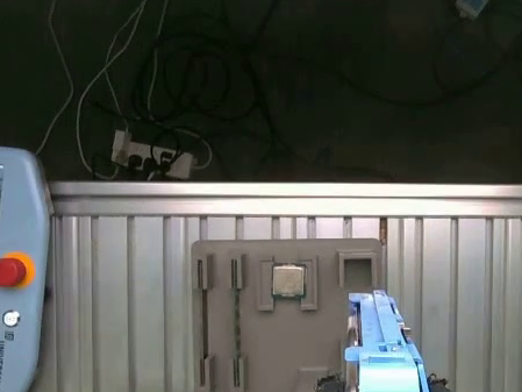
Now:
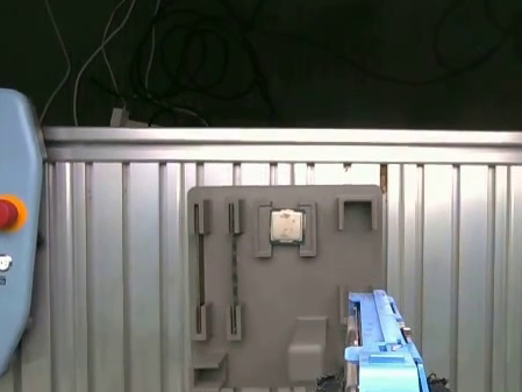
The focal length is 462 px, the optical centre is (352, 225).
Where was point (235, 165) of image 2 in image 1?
[237, 219]
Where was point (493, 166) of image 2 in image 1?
[491, 219]
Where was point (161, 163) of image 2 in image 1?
[165, 217]
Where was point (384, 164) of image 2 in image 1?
[383, 218]
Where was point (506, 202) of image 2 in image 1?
[503, 254]
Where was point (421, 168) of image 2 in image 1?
[420, 221]
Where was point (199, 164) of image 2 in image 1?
[202, 218]
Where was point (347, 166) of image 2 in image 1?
[347, 220]
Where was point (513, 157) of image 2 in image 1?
[510, 210]
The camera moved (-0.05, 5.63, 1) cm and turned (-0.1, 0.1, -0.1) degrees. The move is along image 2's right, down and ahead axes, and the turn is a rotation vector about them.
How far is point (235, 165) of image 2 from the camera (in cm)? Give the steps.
Same point in image 1: (237, 219)
Lens distortion: small
Without the rotation = (237, 219) rotated by (0.1, -0.1, 0.1) degrees = (236, 218)
Shift in y = 218 - 165 = 53 px
Pixels from centre = 218 - 225 = -7 px
Depth = (focal length * move down - pixels from centre * move ahead) / shift = (462 * 5.63 - (-7) * 1) / 53 = (2601.06 - (-7)) / 53 = 2608.06 / 53 = 49.2 cm
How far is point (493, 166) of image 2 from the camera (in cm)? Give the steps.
Same point in image 1: (491, 219)
Lens distortion: small
Without the rotation = (491, 219) rotated by (0.1, -0.1, 0.1) degrees = (490, 218)
Shift in y = 218 - 166 = 52 px
Pixels from centre = 218 - 225 = -7 px
Depth = (focal length * move down - pixels from centre * move ahead) / shift = (462 * 5.63 - (-7) * 1) / 52 = (2601.06 - (-7)) / 52 = 2608.06 / 52 = 50.2 cm
